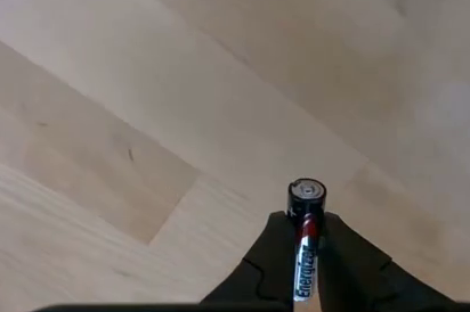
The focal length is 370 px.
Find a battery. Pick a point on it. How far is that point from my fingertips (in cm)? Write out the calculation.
Where the fingertips would meet: at (307, 225), depth ≈ 10.9 cm
Battery: at (306, 190), depth ≈ 9.7 cm
Forward = object depth − fingertip depth = 9.7 − 10.9 = -1.2 cm
Right of the fingertips ≈ -0.1 cm
Down from the fingertips ≈ -1.1 cm
Straight-line distance = √(forward² + right² + down²) = √((-1.2)² + (-0.1)² + (-1.1)²) = 1.6 cm
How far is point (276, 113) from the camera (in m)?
0.142
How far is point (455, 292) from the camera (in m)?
0.180
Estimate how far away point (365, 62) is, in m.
0.132
